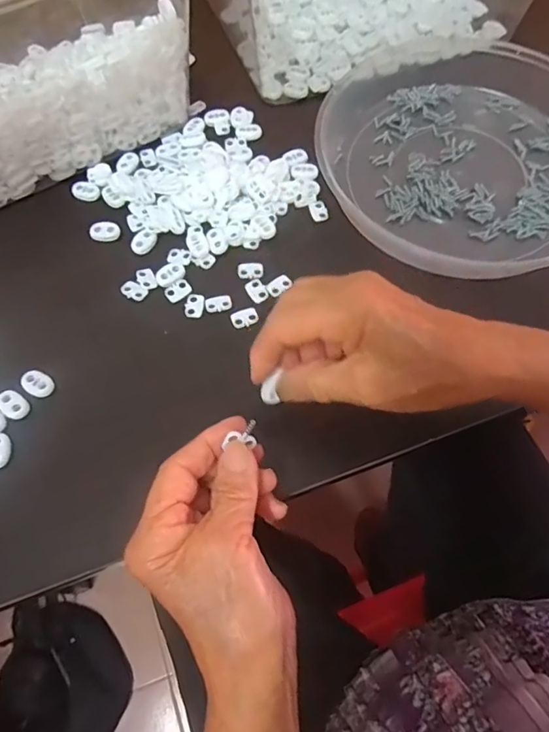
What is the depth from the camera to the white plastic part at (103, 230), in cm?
39.1
